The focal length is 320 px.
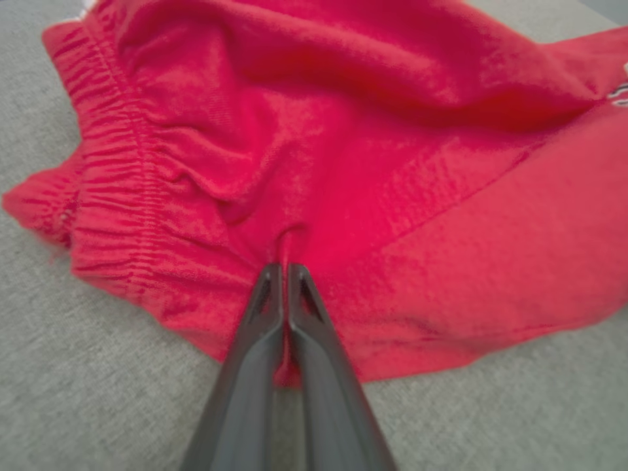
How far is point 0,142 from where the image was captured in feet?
0.359

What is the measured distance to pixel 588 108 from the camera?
0.485ft

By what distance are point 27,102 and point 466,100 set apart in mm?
178

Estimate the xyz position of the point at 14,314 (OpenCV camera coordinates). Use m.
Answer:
(-0.084, 0.022, 0.081)

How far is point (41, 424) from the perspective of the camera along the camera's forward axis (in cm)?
7.1

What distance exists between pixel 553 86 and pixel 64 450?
0.207 meters

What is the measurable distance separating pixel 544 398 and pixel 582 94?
0.128 metres

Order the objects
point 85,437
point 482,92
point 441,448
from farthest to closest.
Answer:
point 482,92 → point 441,448 → point 85,437

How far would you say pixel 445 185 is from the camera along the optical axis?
0.425 feet

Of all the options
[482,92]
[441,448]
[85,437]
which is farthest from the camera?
[482,92]

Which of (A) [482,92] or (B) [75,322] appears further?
(A) [482,92]

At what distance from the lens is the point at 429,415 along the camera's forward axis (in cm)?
10.0

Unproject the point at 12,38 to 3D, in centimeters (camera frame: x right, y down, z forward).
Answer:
(-14.7, -9.7, 14.4)

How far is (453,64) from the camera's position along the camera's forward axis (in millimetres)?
130

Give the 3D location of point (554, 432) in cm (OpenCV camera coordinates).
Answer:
(8.5, 6.9, 11.0)

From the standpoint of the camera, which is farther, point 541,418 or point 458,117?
point 458,117

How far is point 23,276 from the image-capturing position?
0.087 metres

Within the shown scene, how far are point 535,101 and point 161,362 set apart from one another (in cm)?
17.1

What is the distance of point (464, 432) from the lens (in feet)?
0.335

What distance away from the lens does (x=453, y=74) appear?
0.430ft

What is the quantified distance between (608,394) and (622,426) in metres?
0.012

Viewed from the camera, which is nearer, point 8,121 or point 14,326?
point 14,326

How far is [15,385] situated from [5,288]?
0.029m
